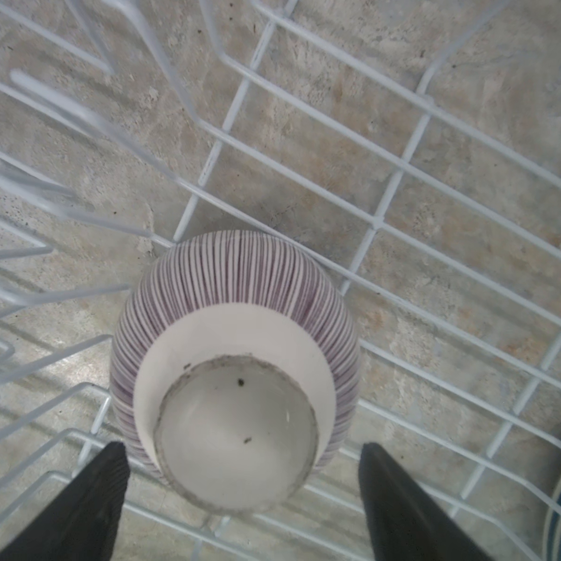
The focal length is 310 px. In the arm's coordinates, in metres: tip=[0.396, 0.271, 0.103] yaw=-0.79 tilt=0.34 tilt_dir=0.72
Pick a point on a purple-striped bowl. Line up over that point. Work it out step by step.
Purple-striped bowl: pixel (235, 291)
Where the gripper would land: (238, 449)
Gap right in the picture ≈ -0.001 m
Gap up in the picture ≈ 0.045 m
Picture right, in the arm's axes = (cos(yaw), sin(yaw)) = (cos(-0.79), sin(-0.79)) = (0.704, -0.710)
Picture up, in the arm's axes = (-sin(yaw), cos(yaw)) = (0.710, 0.704)
Move = gap right × picture right + gap up × picture up = -0.001 × (0.704, -0.710) + 0.045 × (0.710, 0.704) = (0.031, 0.032) m
Goal = tip + move = (0.396, 0.271) + (0.031, 0.032) = (0.427, 0.303) m
Length of the move = √(0.031² + 0.032²) = 0.045 m
Lined up before the move (within 0.02 m)? 0.045 ≥ 0.02, so no
